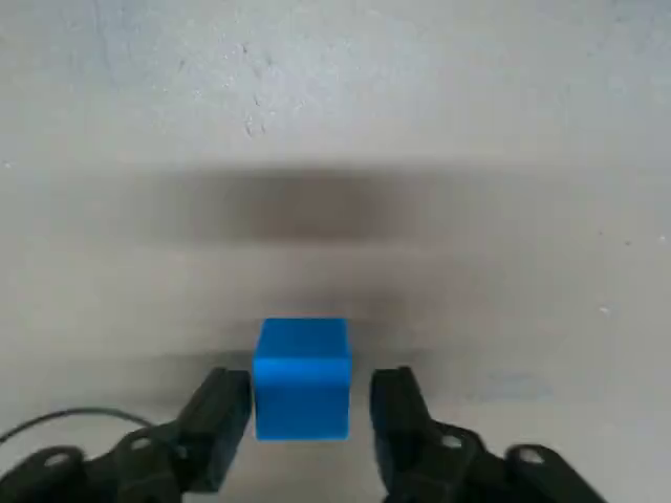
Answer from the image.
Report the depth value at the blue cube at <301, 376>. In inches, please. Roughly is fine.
The camera is 5in from the blue cube at <301, 376>.

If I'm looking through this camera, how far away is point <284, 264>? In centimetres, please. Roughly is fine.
Looks like 17cm.

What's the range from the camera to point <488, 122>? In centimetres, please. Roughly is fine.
Looks like 15cm.

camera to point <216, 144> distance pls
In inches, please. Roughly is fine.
The camera is 6in from point <216, 144>.

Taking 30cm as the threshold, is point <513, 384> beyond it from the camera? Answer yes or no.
No.

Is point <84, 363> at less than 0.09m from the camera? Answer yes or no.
No.

